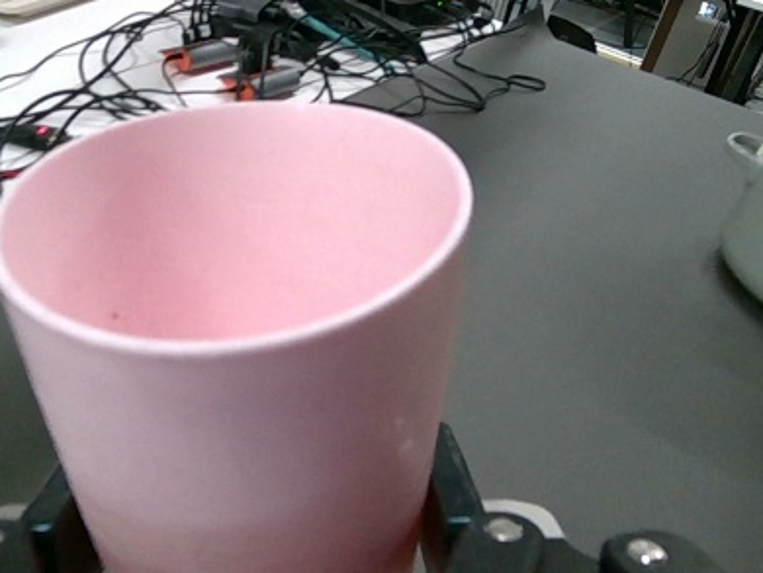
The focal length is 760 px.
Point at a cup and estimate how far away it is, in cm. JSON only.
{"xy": [229, 280], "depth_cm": 15.0}
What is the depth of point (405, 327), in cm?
9.1
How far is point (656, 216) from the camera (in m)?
0.855
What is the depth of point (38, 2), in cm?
106.9
